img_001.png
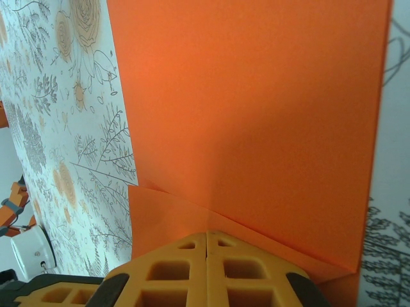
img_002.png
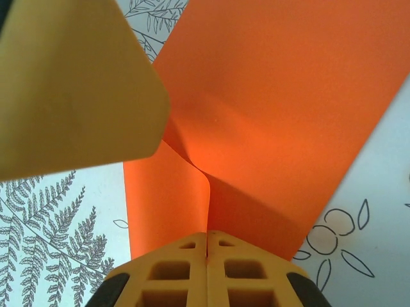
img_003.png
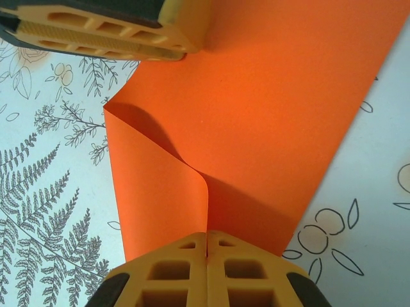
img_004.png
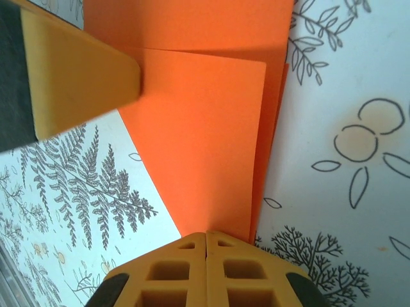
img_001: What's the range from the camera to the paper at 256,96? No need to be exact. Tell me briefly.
Close to 7 cm.
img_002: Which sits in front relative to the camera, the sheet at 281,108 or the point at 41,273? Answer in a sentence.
The sheet at 281,108 is closer.
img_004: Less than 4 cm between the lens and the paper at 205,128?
no
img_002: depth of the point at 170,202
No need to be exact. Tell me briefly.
Maybe 11 cm.
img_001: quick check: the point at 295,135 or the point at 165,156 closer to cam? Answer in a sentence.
The point at 295,135 is nearer.
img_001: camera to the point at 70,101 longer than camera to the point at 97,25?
yes
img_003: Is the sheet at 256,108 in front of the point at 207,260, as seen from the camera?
no
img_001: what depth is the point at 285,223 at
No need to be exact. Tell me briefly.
Somewhere near 7 cm.
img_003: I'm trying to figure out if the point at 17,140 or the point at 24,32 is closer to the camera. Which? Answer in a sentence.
That's the point at 24,32.
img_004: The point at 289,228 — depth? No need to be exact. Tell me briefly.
Roughly 8 cm from the viewpoint.
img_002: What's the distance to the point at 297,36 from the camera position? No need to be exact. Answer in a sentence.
It's about 10 cm away.
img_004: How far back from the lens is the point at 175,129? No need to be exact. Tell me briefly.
Roughly 9 cm.
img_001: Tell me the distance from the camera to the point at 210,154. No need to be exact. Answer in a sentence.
It's about 8 cm away.
